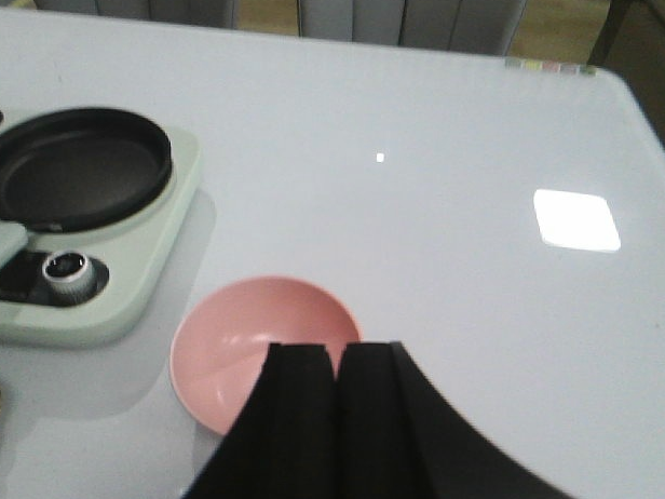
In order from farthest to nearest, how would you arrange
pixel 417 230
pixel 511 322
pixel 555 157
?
pixel 555 157 → pixel 417 230 → pixel 511 322

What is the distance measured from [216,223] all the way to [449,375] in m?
0.268

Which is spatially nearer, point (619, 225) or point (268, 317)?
point (268, 317)

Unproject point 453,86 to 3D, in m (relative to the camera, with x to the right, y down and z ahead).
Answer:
(0.170, -0.228, 0.747)

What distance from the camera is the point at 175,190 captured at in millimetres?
479

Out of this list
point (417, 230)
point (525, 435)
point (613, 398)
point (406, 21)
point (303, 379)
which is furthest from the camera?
point (406, 21)

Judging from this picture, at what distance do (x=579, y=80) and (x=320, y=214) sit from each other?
1.589ft

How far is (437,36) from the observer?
3.940 ft

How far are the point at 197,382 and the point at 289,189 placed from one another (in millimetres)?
256

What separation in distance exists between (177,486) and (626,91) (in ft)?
2.508

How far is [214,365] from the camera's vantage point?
0.408m

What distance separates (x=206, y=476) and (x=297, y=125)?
61.4 cm

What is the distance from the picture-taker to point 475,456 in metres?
0.074

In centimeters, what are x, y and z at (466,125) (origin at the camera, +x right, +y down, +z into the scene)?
(17.2, -15.8, 68.1)

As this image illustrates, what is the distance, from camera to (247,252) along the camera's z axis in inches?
20.19

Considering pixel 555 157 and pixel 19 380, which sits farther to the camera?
pixel 555 157

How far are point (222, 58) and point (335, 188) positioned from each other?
31.7cm

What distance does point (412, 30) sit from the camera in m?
1.220

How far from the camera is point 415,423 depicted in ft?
0.267

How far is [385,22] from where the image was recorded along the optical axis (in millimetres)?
1205

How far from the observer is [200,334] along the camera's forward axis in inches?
15.69

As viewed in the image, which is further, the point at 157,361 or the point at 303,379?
the point at 157,361

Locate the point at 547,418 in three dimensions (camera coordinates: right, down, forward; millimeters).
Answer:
(166, 130, 419)
